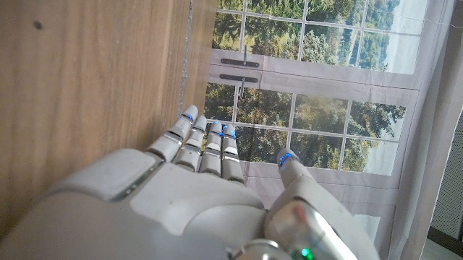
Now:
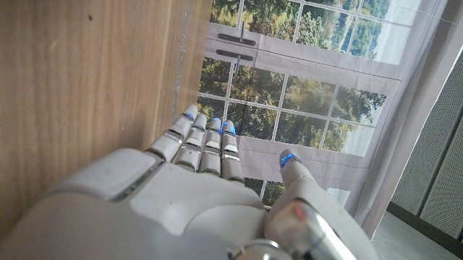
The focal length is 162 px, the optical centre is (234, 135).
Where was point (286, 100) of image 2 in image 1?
[296, 119]
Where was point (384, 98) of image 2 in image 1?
[403, 110]
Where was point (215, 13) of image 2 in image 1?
[217, 39]
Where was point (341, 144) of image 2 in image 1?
[363, 162]
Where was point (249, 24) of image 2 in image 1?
[252, 47]
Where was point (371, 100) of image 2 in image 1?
[389, 113]
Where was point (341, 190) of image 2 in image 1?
[370, 216]
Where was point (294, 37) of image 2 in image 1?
[299, 55]
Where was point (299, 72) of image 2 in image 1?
[308, 90]
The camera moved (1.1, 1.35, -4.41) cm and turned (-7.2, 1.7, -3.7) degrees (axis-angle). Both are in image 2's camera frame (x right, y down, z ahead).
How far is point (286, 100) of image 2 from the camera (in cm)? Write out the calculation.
In image 1: (296, 119)
Lens distortion: small
Corrected for the turn = (296, 119) rotated by (7.2, -1.7, 3.7) degrees = (293, 102)
Disparity in x = 293 − 286 = 7 px, too small to triangulate
Estimated depth ≈ 59.0 cm
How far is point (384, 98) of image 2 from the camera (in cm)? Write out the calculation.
In image 1: (403, 110)
Lens distortion: small
Corrected for the turn = (403, 110) rotated by (7.2, -1.7, 3.7) degrees = (399, 101)
Disparity in x = 399 − 384 = 15 px
Pixels from centre = 399 − 234 = 165 px
Depth = (focal length × move right − pixels from centre × move ahead) ÷ disparity = (162 × 1.1 − 165 × (-4.41)) ÷ 15 = (178.2 − (-727.65)) ÷ 15 = 905.85 ÷ 15 = 60.4 cm
